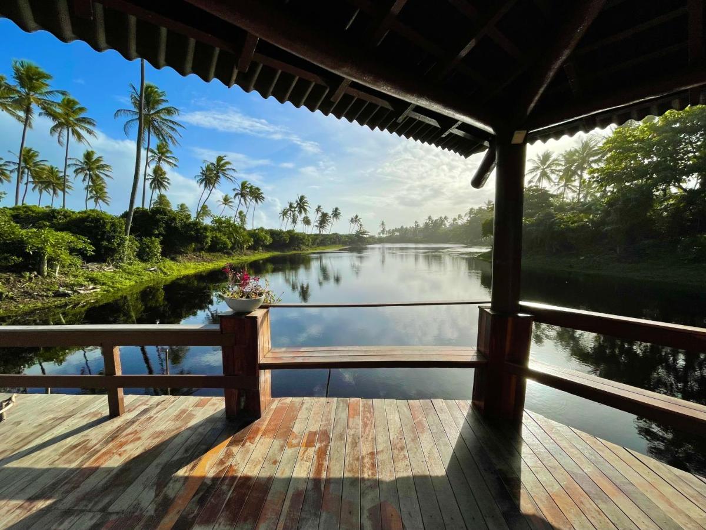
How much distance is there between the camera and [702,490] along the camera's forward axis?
1.71 m

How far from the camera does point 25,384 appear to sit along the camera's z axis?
2.26m

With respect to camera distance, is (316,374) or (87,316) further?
(87,316)

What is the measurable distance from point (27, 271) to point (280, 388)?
1389 cm

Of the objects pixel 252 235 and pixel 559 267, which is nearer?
pixel 559 267

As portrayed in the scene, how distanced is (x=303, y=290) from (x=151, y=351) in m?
11.1

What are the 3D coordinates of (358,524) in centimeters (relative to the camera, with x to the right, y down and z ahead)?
(3, 141, 149)

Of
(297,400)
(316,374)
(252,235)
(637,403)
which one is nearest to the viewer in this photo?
(637,403)

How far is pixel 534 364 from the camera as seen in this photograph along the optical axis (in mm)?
2334

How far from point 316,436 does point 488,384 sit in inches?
60.5

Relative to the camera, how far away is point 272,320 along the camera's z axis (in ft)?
44.8

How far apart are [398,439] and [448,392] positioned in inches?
222

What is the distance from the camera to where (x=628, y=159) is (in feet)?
65.2

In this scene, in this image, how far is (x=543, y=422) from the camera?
2.43m

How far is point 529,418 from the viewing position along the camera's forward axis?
8.17ft

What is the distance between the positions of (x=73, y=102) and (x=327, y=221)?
188 ft

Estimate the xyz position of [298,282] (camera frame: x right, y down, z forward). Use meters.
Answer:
(-4.57, 1.46, 23.05)

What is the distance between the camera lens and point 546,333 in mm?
12234

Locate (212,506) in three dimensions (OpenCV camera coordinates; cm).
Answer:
(-81, 139, 158)

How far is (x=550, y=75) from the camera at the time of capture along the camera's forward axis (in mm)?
1666

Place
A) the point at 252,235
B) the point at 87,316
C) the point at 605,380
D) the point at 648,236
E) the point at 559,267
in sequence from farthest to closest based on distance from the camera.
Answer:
the point at 252,235 → the point at 559,267 → the point at 648,236 → the point at 87,316 → the point at 605,380

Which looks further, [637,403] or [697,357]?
[697,357]

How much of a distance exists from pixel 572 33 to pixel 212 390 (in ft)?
29.2
